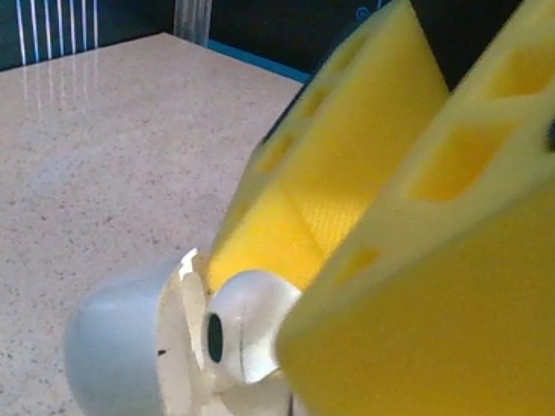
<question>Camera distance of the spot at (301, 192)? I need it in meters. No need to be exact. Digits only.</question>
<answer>0.10</answer>
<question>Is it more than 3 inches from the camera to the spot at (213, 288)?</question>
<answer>yes</answer>
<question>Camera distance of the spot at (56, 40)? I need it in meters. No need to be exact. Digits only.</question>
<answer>0.71</answer>
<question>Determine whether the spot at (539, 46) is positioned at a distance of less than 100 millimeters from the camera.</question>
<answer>yes</answer>
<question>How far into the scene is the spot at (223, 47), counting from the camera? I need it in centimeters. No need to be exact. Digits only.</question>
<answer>88</answer>
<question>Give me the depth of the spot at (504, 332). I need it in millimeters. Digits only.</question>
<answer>50</answer>
